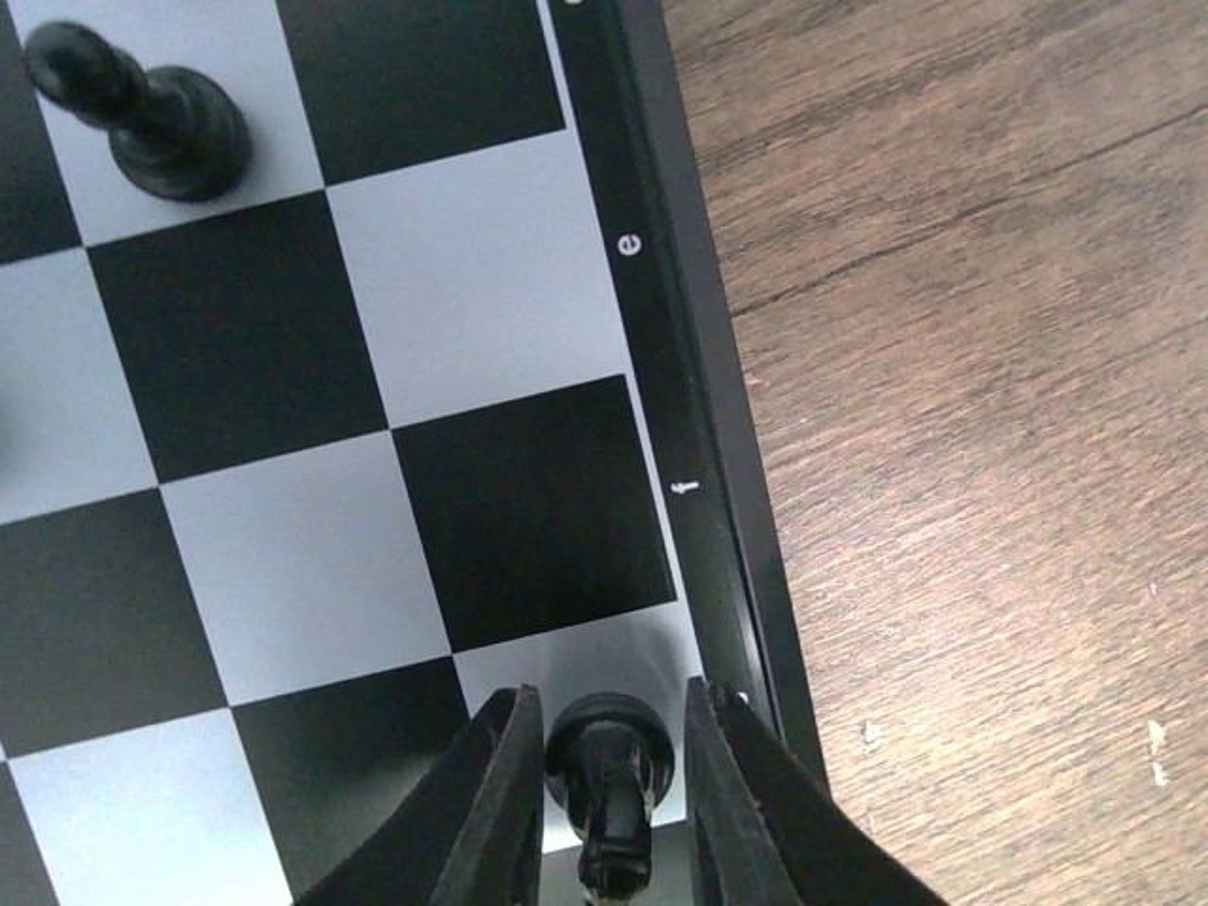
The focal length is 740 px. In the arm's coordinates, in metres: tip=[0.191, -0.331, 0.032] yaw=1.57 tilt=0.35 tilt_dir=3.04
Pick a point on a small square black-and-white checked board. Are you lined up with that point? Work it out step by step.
Small square black-and-white checked board: pixel (329, 482)
Spot straight below the gripper: (616, 729)
Error right in the image ≈ -0.037 m
Error up in the image ≈ 0.032 m
Image right, in the arm's axes = (cos(yaw), sin(yaw)) = (cos(1.57), sin(1.57)) = (0.001, 1.000)
Image up, in the arm's axes = (-sin(yaw), cos(yaw)) = (-1.000, 0.001)
Move = error right × image right + error up × image up = -0.037 × (0.001, 1.000) + 0.032 × (-1.000, 0.001) = (-0.032, -0.037) m
Target = tip + move = (0.191, -0.331) + (-0.032, -0.037) = (0.159, -0.368) m
Length of the move = √((-0.032)² + (-0.037)²) = 0.049 m
Lined up (within 0.02 m)? 0.049 ≥ 0.02, so no
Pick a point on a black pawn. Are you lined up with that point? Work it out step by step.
Black pawn: pixel (178, 133)
Spot straight below the gripper: (616, 729)
Error right in the image ≈ -0.048 m
Error up in the image ≈ 0.073 m
Image right, in the arm's axes = (cos(yaw), sin(yaw)) = (cos(1.57), sin(1.57)) = (0.001, 1.000)
Image up, in the arm's axes = (-sin(yaw), cos(yaw)) = (-1.000, 0.001)
Move = error right × image right + error up × image up = -0.048 × (0.001, 1.000) + 0.073 × (-1.000, 0.001) = (-0.073, -0.048) m
Target = tip + move = (0.191, -0.331) + (-0.073, -0.048) = (0.118, -0.379) m
Length of the move = √((-0.073)² + (-0.048)²) = 0.087 m
Lined up (within 0.02 m)? 0.087 ≥ 0.02, so no
